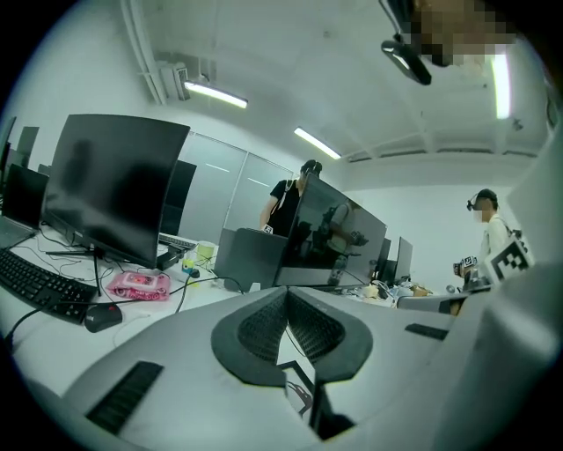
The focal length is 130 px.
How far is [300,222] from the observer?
0.366m

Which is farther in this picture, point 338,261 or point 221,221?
point 221,221

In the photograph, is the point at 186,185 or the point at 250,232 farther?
the point at 186,185

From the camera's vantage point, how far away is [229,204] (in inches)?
98.34

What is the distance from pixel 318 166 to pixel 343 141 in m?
2.585

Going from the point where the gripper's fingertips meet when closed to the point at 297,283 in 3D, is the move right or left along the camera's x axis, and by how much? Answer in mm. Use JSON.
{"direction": "right", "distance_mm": 40}

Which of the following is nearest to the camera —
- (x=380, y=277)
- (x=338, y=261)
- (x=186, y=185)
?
(x=338, y=261)

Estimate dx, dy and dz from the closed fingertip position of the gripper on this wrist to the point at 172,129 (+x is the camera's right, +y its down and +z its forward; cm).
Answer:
(-26.2, -27.3, 10.5)

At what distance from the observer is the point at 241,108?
230.8 cm

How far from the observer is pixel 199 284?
41.5cm

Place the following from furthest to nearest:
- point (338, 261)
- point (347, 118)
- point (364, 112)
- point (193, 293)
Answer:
point (347, 118) → point (364, 112) → point (338, 261) → point (193, 293)

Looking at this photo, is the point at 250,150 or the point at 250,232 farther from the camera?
the point at 250,150

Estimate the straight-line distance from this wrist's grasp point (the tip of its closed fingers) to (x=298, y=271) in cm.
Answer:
30.1

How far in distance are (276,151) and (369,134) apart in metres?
2.104

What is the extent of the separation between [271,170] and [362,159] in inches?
104.55

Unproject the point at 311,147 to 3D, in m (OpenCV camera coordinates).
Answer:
(0.748, -1.965, 3.111)

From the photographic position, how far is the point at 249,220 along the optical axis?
2687mm

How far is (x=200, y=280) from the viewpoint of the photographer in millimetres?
396

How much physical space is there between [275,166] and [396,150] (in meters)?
2.938

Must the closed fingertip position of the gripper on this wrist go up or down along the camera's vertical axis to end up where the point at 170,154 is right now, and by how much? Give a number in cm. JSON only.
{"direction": "up", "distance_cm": 20.8}

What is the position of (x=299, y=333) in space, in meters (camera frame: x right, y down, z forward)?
(0.013, 0.087, 0.087)

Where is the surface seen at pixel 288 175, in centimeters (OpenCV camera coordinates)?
(14.2, -110.8, 295.9)

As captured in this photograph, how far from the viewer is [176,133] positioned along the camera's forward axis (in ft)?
0.722

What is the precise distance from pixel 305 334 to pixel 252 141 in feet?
10.312

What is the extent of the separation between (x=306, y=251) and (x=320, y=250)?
2.25 inches

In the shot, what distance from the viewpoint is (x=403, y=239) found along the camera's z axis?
0.868m

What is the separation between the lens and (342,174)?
3.656 metres
